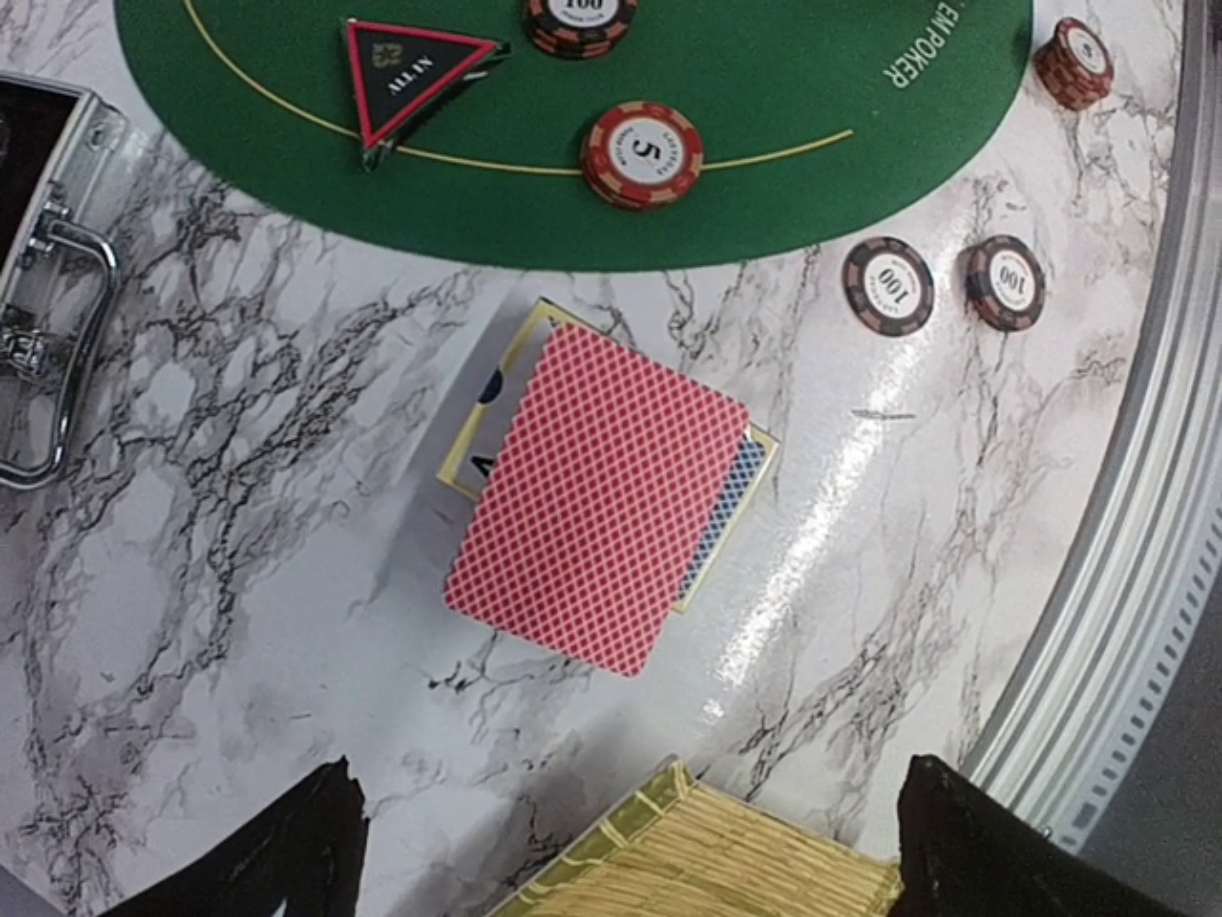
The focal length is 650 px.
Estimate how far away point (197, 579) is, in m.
0.20
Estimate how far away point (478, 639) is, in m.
0.22
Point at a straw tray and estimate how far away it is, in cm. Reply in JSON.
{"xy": [726, 860], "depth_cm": 20.8}
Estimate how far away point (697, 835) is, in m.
0.20
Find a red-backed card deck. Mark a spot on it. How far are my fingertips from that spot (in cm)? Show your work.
Where the fingertips would meet: pixel (628, 807), depth ≈ 9.3 cm
Red-backed card deck: pixel (596, 497), depth ≈ 18.2 cm
Ahead = object depth − fingertip depth = 18.2 − 9.3 = 8.9 cm
Right of the fingertips ≈ -0.8 cm
Down from the fingertips ≈ -4.6 cm
Distance = √(ahead² + right² + down²) = √(8.9² + (-0.8)² + (-4.6)²) = 10.1 cm
